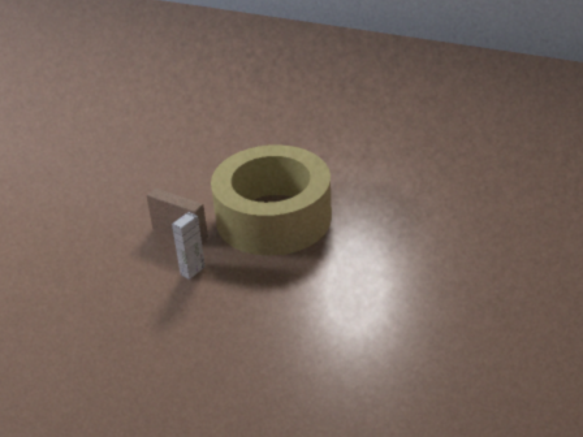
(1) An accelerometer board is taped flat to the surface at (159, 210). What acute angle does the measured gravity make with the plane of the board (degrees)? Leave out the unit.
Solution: 0
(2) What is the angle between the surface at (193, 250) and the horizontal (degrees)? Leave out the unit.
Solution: 90
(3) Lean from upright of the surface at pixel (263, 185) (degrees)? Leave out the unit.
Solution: 0
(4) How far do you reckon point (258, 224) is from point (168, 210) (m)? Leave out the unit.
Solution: 0.09
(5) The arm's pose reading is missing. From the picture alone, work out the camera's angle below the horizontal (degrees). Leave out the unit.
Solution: 38
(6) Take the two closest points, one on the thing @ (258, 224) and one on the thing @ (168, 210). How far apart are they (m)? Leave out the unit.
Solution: 0.01
